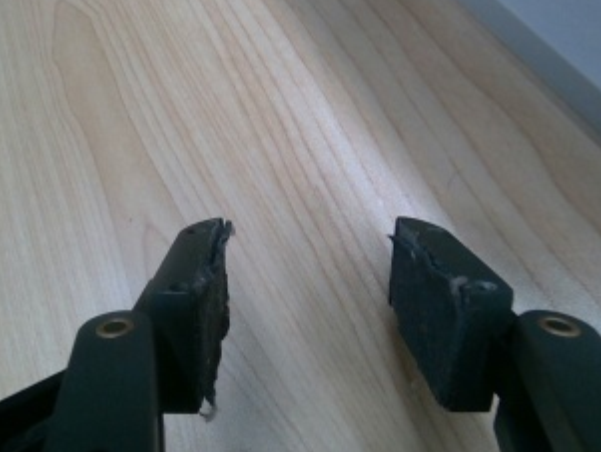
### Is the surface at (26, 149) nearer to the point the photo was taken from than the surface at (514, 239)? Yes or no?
No.

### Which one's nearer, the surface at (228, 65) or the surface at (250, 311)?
The surface at (250, 311).

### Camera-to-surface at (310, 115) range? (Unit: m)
~0.143 m.

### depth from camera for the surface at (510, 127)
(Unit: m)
~0.126 m.

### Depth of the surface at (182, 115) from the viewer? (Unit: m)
~0.156 m.

